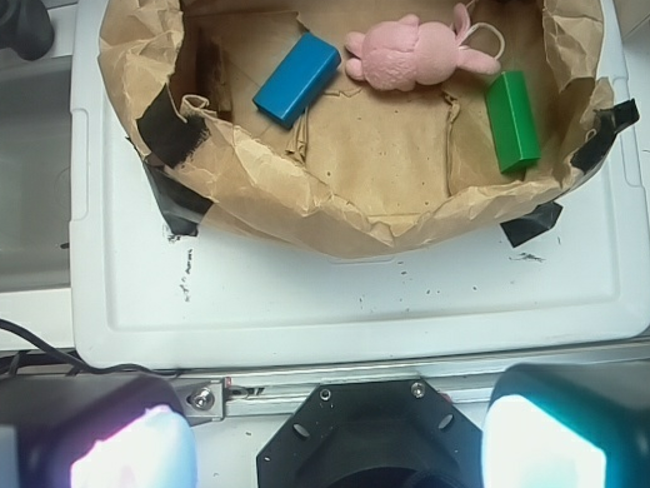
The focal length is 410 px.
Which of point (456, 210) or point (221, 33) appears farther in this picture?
point (221, 33)

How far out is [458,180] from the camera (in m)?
0.290

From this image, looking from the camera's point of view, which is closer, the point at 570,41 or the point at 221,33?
the point at 570,41

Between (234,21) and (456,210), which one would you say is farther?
(234,21)

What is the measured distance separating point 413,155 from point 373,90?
0.056m

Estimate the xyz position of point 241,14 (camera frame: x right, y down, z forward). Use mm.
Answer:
(-61, -169, 302)

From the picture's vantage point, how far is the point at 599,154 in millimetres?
168

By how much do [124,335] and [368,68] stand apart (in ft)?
0.829

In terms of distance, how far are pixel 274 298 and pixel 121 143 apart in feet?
0.527

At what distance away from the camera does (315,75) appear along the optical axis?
281 millimetres

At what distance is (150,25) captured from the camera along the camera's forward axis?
0.651ft

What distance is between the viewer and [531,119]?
0.270 meters

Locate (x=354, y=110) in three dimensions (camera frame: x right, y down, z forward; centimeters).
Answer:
(2.1, -9.6, 30.0)

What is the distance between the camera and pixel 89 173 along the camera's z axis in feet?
0.974

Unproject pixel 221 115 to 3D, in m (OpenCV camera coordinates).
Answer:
(-0.073, -0.091, 0.292)

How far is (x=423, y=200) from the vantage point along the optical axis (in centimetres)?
29.3

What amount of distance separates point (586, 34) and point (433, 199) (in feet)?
0.433

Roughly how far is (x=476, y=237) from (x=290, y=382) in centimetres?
16.3

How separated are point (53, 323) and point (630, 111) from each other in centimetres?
38.3

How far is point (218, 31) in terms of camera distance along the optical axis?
11.83 inches

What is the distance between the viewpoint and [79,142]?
0.300 m
